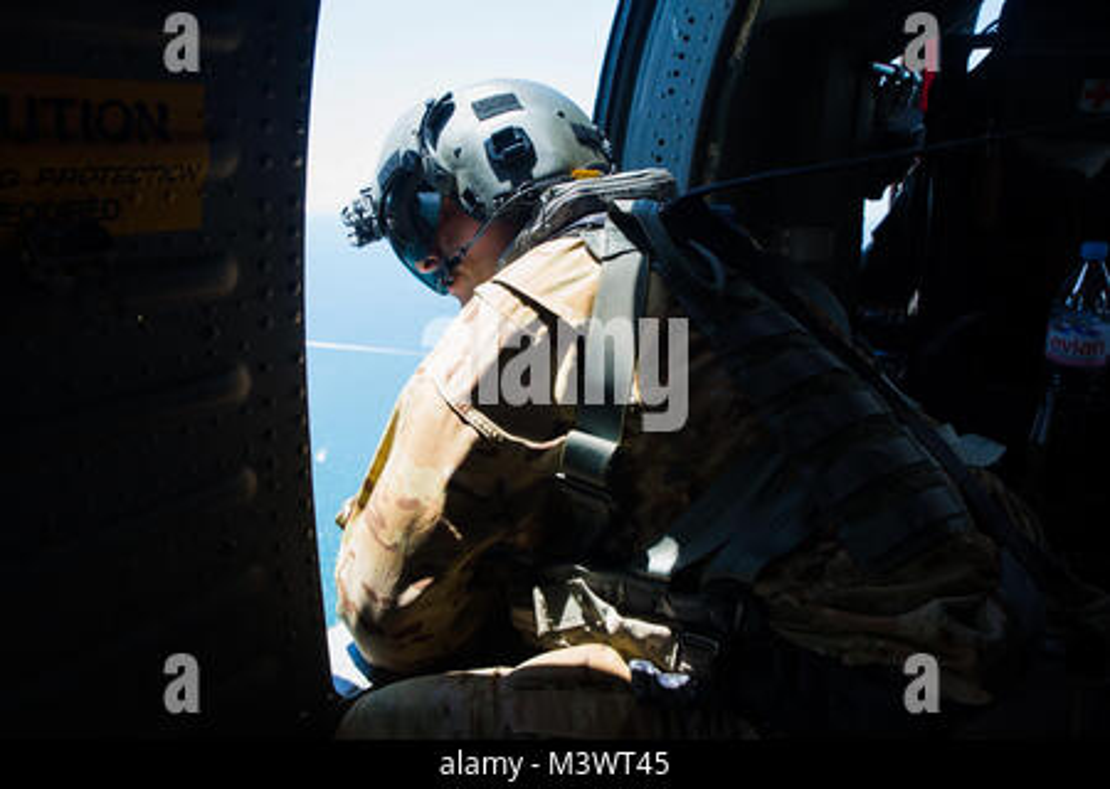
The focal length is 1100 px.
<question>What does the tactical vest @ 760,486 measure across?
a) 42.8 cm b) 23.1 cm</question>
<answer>a</answer>
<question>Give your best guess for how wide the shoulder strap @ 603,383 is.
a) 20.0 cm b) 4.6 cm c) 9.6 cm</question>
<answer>b</answer>
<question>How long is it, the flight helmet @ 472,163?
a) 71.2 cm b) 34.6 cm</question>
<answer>b</answer>
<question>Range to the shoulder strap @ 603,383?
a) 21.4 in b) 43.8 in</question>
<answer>b</answer>
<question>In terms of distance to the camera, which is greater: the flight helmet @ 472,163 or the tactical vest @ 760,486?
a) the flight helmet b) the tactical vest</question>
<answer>a</answer>
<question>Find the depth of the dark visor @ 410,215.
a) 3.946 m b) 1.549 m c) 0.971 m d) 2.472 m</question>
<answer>b</answer>
